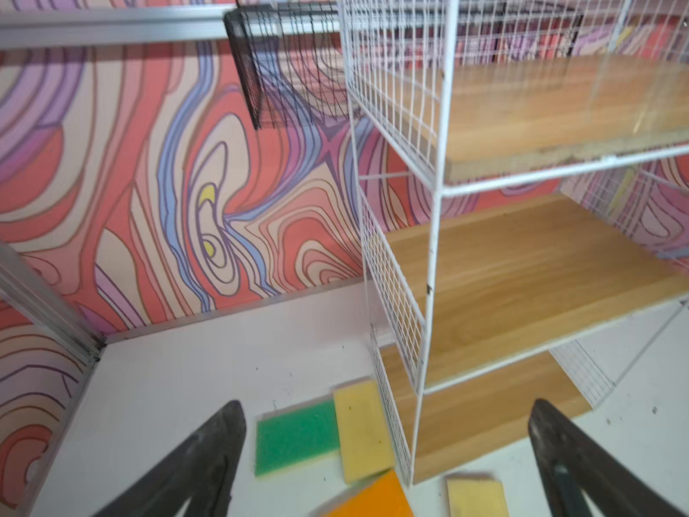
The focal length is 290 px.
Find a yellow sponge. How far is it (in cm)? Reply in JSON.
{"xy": [367, 455], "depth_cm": 39.5}
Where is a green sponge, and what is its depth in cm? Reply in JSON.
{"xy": [298, 435], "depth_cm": 41.5}
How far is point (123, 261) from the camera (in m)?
0.516
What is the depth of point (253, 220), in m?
0.546
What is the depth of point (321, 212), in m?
0.576
